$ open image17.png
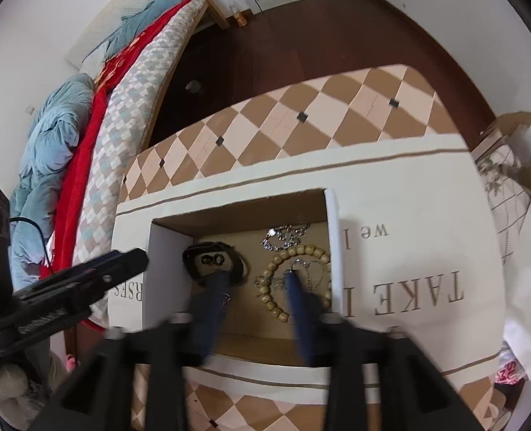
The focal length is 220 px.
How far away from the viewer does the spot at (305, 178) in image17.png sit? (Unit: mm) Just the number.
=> 234
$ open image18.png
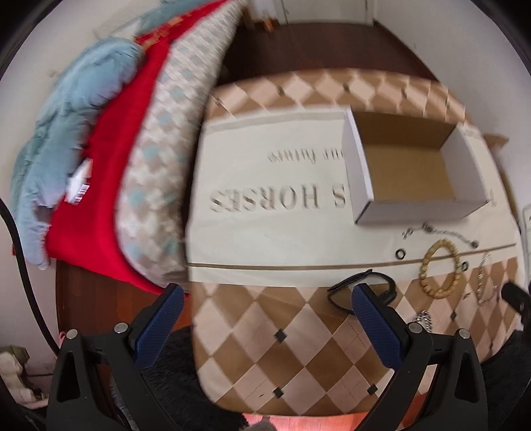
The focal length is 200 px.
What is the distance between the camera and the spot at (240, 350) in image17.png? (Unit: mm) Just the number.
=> 155
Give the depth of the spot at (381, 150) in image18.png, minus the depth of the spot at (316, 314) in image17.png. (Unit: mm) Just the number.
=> 154
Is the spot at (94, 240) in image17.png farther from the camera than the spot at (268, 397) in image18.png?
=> yep
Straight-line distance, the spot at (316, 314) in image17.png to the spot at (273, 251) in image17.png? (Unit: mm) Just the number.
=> 134
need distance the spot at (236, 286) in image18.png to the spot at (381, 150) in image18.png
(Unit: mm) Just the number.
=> 271
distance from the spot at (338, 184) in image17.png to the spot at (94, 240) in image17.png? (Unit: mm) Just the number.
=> 487
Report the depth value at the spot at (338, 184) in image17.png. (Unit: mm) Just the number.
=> 217
